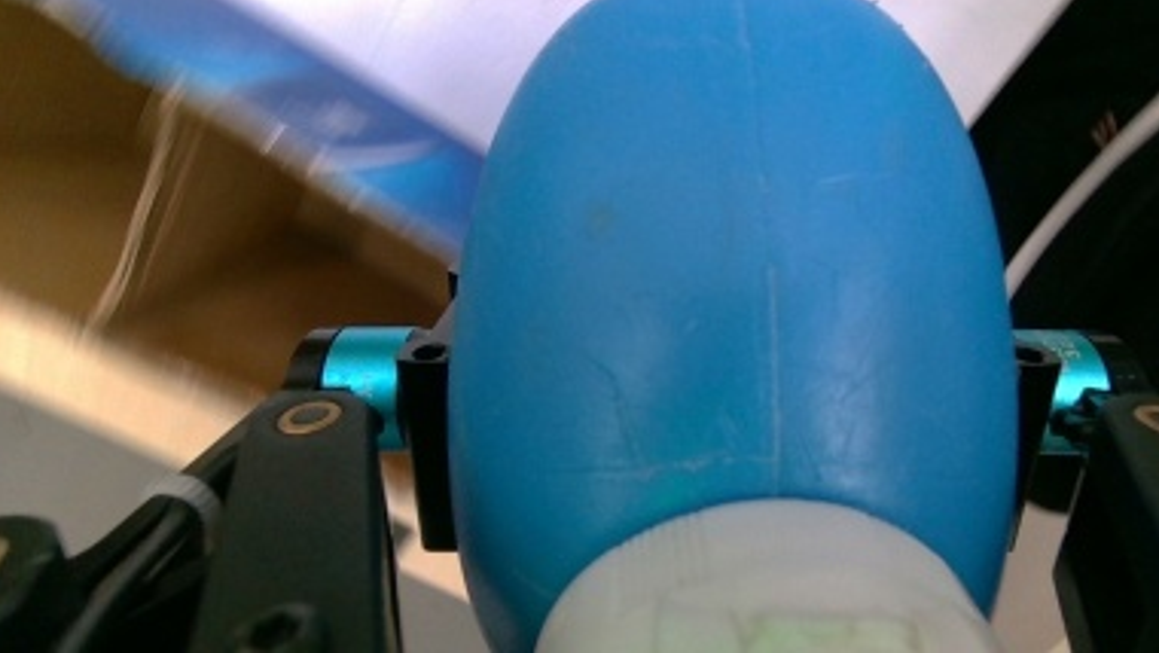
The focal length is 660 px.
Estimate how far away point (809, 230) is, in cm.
6.7
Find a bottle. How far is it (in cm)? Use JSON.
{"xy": [739, 227], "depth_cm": 6.7}
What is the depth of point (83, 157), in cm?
33.1
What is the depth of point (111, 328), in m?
0.23
